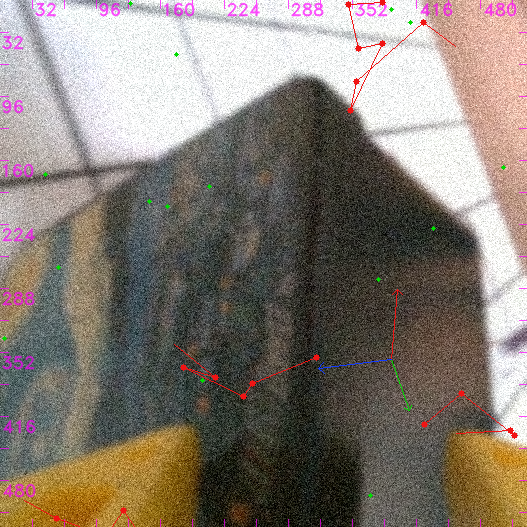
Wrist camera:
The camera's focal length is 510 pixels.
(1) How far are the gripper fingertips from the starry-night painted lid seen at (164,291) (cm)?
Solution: approx 5.9 centimeters
